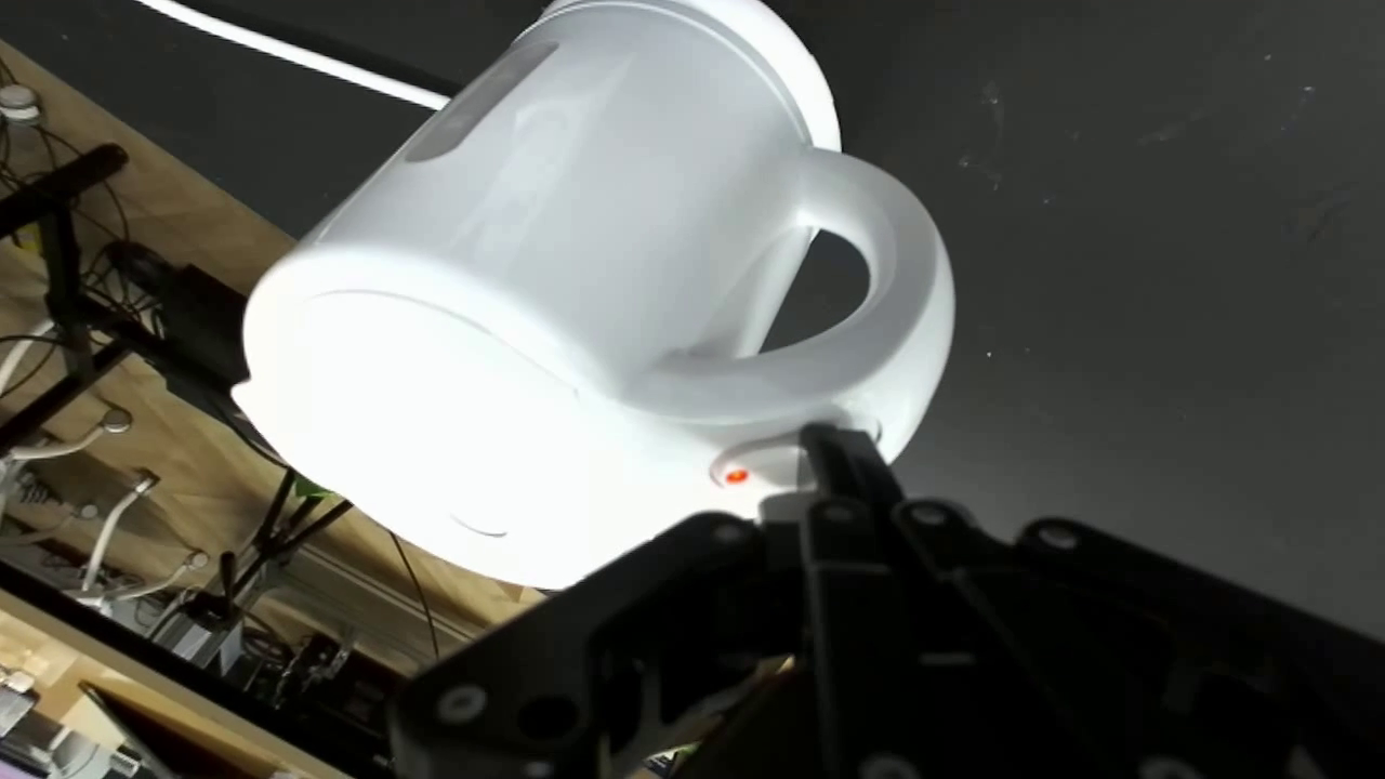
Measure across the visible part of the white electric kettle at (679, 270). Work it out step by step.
Actual span: about 19.1 cm
Edges: (400, 533), (836, 124)
Span in the image = sqrt((836 - 400)^2 + (533 - 124)^2) = 598 px
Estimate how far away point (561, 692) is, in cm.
8.8
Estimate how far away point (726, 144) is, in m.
0.22
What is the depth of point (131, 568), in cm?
341.1
